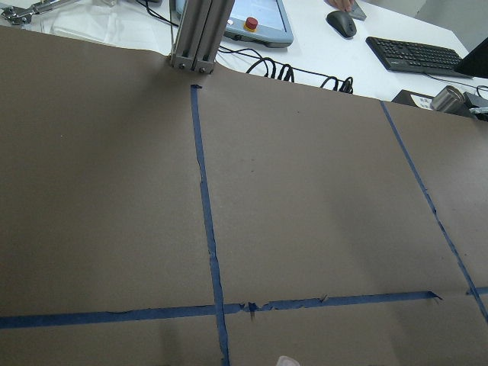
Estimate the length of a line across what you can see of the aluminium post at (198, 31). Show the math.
Physical span ≈ 6.4 cm
Edges: (178, 26), (221, 38)
Span in the image = √((221 - 178)² + (38 - 26)²) = 45 px
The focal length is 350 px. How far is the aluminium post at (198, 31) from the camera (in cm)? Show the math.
Distance from the camera = focal length · physical span / span in the image = 350 · 6.4 / 45 = 49.8 cm
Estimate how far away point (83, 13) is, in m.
0.699
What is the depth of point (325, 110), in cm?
63.9
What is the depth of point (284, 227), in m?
0.461
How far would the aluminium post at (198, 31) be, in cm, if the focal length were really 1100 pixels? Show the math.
Distance from the camera = focal length · physical span / span in the image = 1100 · 6.4 / 45 = 156.4 cm
